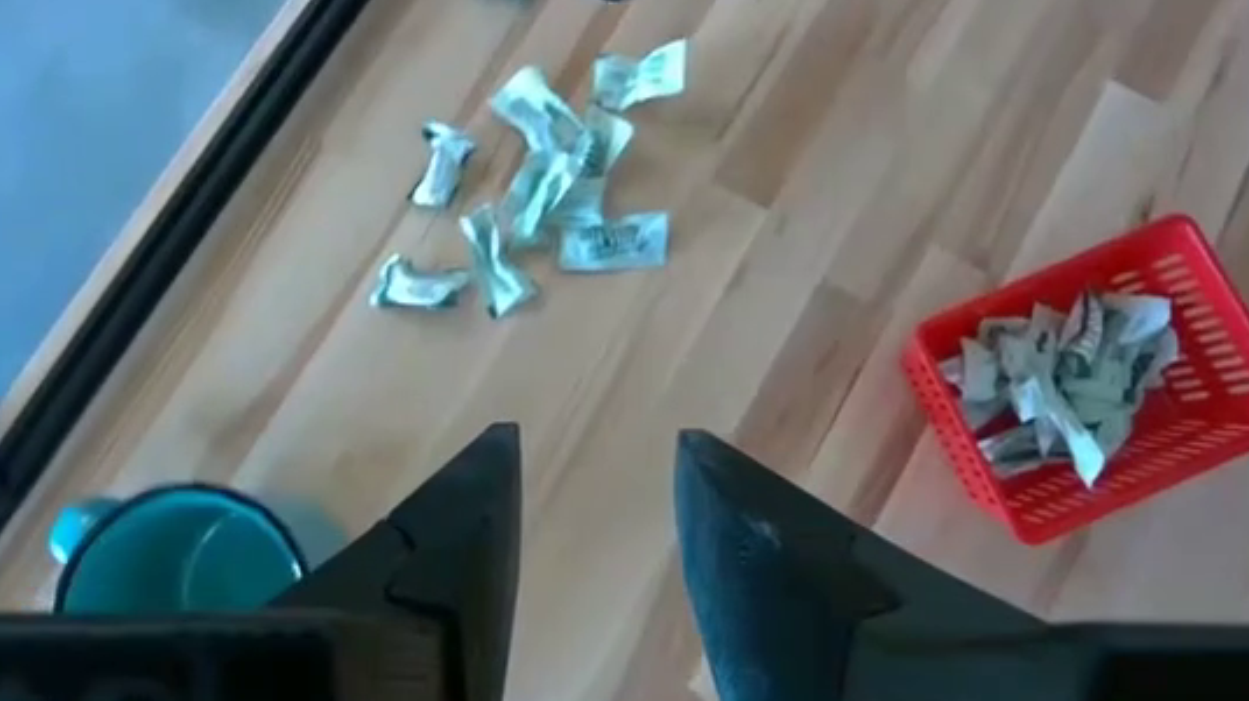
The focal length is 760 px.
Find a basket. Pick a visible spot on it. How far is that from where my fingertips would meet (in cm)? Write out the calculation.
Where the fingertips would meet: pixel (609, 469), depth ≈ 11.0 cm
Basket: pixel (1210, 415), depth ≈ 38.7 cm
Forward = object depth - fingertip depth = 38.7 - 11.0 = 27.7 cm
Right of the fingertips ≈ 33.8 cm
Down from the fingertips ≈ 2.2 cm
Total distance = sqrt(forward^2 + right^2 + down^2) = sqrt(27.7^2 + 33.8^2 + 2.2^2) = 43.8 cm
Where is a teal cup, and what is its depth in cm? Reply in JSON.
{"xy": [185, 550], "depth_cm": 39.0}
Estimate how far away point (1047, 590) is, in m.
0.40
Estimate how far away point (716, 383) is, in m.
0.42
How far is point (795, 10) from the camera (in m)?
0.46
